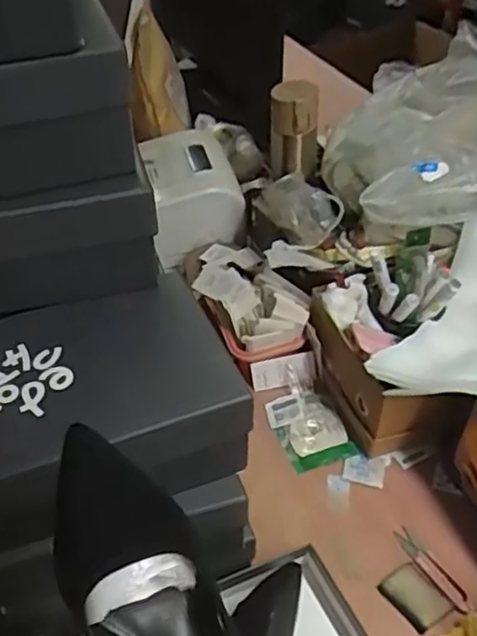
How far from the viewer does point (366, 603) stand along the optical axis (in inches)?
24.85

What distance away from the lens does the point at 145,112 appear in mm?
1084

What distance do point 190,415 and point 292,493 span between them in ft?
0.993

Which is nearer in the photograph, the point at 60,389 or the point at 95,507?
the point at 95,507

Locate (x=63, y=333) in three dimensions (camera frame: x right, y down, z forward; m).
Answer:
(-0.142, 0.013, 0.519)

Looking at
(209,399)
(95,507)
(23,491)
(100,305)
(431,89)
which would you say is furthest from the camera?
(431,89)

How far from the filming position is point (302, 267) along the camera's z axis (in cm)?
84.1

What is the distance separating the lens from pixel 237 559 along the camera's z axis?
60.0 cm

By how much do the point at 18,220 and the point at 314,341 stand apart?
17.51 inches

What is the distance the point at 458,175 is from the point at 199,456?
1.656ft

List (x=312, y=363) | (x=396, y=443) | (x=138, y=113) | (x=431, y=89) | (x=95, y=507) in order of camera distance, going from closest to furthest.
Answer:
1. (x=95, y=507)
2. (x=396, y=443)
3. (x=312, y=363)
4. (x=431, y=89)
5. (x=138, y=113)

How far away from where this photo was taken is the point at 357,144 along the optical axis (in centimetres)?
97.4

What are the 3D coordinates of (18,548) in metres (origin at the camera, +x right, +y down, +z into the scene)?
(-0.168, 0.176, 0.474)

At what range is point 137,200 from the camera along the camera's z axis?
499 mm

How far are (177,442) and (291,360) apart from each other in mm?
383

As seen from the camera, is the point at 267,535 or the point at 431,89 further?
the point at 431,89

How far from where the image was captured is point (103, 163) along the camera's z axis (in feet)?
1.622

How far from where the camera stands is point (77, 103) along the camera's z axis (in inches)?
17.95

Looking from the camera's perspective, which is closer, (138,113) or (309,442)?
(309,442)

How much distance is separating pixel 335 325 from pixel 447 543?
0.268 m

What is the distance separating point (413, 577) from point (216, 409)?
0.329 m

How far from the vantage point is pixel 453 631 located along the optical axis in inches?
23.96

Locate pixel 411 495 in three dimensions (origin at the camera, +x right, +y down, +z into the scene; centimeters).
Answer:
(18.7, 19.6, 72.6)
